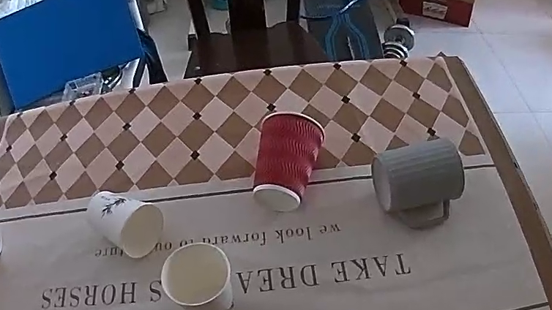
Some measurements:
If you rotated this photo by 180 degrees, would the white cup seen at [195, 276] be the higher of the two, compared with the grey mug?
Yes.
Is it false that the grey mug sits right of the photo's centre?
No.
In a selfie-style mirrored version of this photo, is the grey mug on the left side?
Yes.
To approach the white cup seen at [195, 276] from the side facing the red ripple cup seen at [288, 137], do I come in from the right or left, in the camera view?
Right.
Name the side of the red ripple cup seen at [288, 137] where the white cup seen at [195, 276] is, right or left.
Left.
